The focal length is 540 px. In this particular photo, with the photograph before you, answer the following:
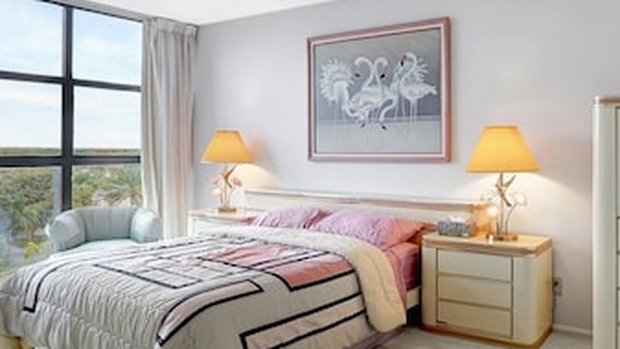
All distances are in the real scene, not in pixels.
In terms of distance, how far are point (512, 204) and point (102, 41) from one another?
400 centimetres

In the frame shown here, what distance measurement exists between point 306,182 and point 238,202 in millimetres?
867

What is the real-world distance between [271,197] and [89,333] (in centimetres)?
248

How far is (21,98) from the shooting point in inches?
189

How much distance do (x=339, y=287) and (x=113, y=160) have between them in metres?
3.17

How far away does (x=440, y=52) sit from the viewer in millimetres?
3965

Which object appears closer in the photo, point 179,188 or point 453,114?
point 453,114

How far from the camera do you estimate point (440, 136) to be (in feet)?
13.2

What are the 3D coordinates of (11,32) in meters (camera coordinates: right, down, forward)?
(-2.41, -1.18, 4.71)

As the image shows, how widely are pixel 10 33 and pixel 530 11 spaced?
4137mm

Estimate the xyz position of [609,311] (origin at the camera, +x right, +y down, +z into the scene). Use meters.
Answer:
(1.67, 0.76, 2.83)

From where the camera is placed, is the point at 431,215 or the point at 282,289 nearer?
the point at 282,289

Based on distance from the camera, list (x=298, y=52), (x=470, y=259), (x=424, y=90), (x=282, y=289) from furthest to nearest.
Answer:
(x=298, y=52) → (x=424, y=90) → (x=470, y=259) → (x=282, y=289)

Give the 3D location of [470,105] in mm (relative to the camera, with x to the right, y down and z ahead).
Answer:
(1207, -519, 3882)

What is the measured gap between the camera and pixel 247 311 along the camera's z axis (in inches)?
99.7

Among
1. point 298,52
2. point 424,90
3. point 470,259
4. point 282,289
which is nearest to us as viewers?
point 282,289

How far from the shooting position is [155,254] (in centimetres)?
336

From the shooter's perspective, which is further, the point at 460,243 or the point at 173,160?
the point at 173,160

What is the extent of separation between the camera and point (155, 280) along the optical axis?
2765 mm

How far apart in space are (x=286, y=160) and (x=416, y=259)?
6.03 feet

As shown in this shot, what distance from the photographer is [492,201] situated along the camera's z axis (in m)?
3.77

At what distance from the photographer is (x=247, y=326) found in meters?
2.51

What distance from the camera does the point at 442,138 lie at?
13.1 ft
